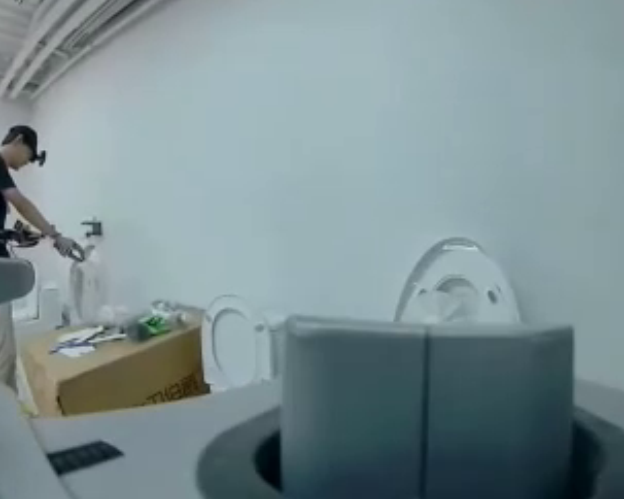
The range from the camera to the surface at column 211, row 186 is 1.58 m.
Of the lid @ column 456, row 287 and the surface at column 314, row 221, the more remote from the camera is the surface at column 314, row 221.
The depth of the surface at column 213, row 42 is 1.53 m.
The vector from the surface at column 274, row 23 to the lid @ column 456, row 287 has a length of 1.42 m.
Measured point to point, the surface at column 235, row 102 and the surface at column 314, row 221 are 0.71 m apart.
